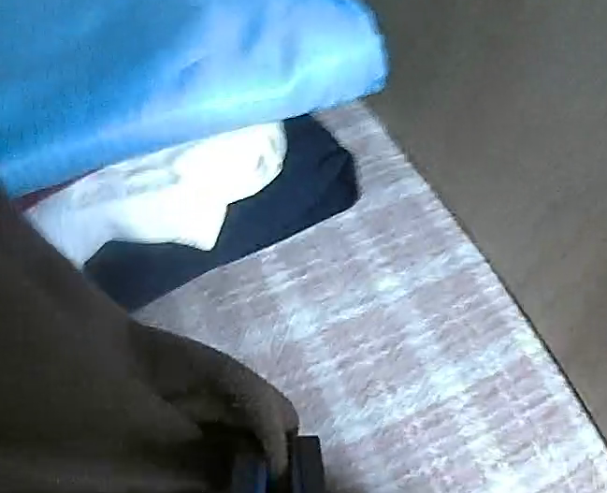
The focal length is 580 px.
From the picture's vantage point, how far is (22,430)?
0.376ft

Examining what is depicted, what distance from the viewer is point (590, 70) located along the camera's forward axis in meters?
0.186

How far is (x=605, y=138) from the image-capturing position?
0.616ft

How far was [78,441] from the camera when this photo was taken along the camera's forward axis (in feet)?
0.387

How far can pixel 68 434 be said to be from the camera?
11.8cm
